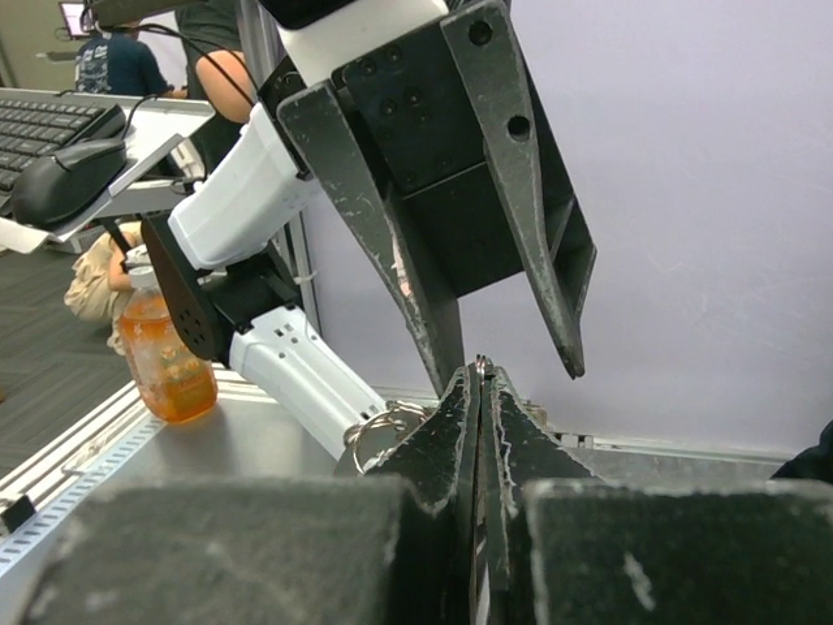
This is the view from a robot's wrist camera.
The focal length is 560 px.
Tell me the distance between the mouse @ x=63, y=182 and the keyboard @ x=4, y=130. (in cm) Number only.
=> 18
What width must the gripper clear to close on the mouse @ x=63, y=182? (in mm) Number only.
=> 50
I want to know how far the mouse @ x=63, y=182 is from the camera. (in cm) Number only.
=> 44
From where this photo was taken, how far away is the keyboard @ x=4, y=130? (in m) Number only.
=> 0.54
